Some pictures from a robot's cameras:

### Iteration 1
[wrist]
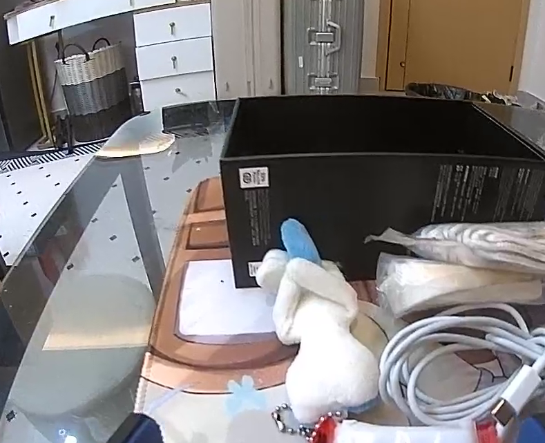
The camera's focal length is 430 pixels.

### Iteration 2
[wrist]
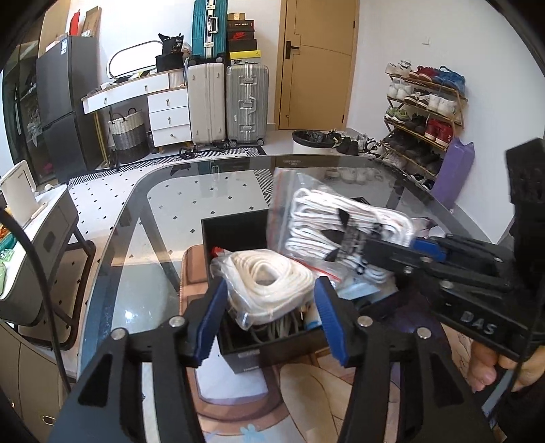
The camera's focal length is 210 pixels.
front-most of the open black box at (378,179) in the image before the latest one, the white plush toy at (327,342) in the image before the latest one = the white plush toy
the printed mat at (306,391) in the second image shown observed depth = 133 mm
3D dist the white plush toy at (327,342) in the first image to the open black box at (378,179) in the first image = 81 mm
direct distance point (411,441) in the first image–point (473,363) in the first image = 74 mm
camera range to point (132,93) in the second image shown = 1153 mm
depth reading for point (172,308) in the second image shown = 189 mm
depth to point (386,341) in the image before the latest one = 188 mm
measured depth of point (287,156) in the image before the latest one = 191 mm
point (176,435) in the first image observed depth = 152 mm
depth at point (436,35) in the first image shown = 2197 mm
